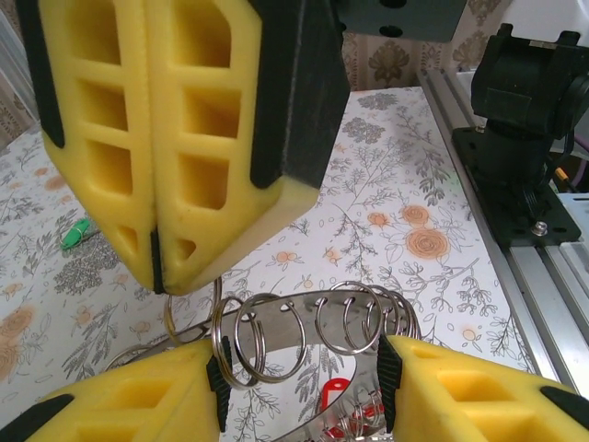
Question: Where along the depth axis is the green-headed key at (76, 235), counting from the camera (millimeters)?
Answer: 406 mm.

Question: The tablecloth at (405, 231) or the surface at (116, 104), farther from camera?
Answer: The tablecloth at (405, 231).

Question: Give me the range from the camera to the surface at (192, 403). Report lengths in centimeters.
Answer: 6.5 cm.

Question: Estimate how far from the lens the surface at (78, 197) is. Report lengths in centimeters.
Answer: 7.2 cm.

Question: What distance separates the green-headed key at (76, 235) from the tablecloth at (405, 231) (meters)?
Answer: 0.362 m.

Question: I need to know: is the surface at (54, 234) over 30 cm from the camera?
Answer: Yes.

